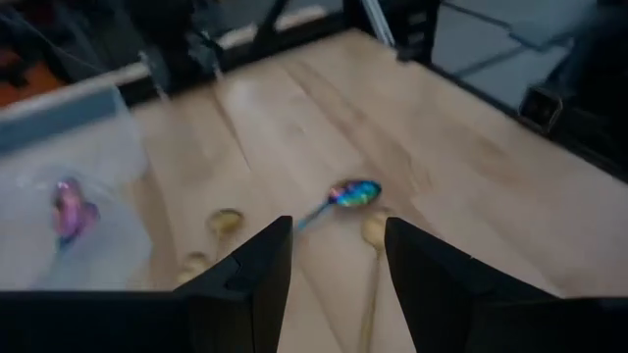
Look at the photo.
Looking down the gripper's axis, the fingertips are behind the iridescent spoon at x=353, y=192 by 9.1 inches.
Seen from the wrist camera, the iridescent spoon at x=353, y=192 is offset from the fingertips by 1.2 inches right.
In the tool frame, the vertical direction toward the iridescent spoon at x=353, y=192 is down.
